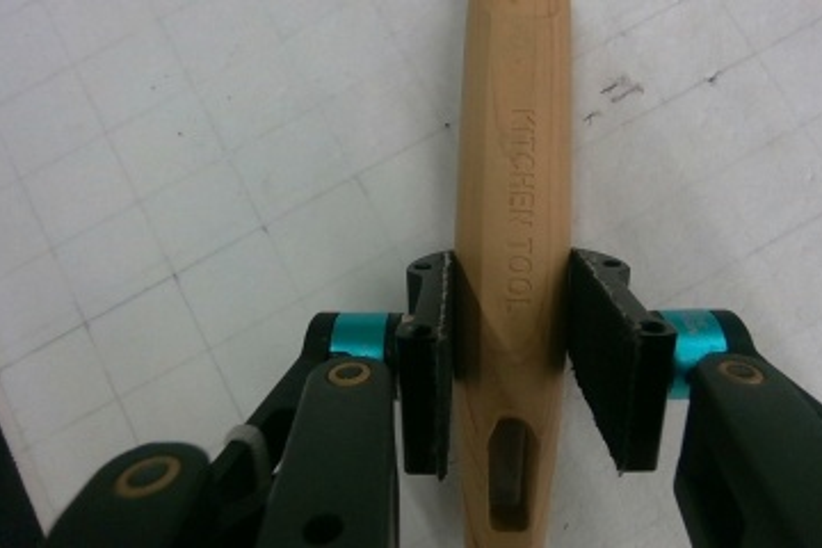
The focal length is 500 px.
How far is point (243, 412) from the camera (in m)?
0.112
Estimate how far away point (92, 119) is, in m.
0.119
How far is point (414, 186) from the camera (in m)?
0.114
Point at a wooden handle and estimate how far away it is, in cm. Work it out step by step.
Pixel: (517, 142)
Edge pixels: (462, 274), (565, 274)
Size in the image = 565 - 462 = 103 px
True size ≈ 1.8 cm
Depth = focal length × true size / size in the image = 500 × 1.8 / 103 = 8.7 cm
